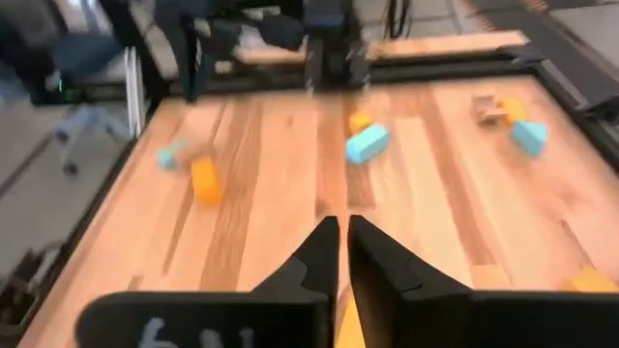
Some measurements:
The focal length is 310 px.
If the picture were gradually cropped from its right side, which of the small orange-tan block at (590, 280) or the small orange block at (205, 180) would survive longer?
A. the small orange-tan block B. the small orange block
B. the small orange block
If the cyan block at (366, 144) stays put and the small orange-tan block at (590, 280) is nudged sideways toward it, is the small orange-tan block at (590, 280) nudged right or left?
A. left B. right
A. left
If someone wrongly assumed the cyan block at (366, 144) and the small orange-tan block at (590, 280) were equally far from the camera, would they underestimate or overestimate how big the cyan block at (366, 144) is compared with the small orange-tan block at (590, 280)?
A. underestimate B. overestimate
A. underestimate
Moving the cyan block at (366, 144) and the small orange-tan block at (590, 280) only sideways so that one eclipses the other as seen from the camera, which does the eclipsing, the cyan block at (366, 144) or the small orange-tan block at (590, 280)?
A. the cyan block B. the small orange-tan block
B. the small orange-tan block
To hold on to the small orange block at (205, 180) with a single half-width crop, which side should I cut away, right or left?
A. left B. right
B. right
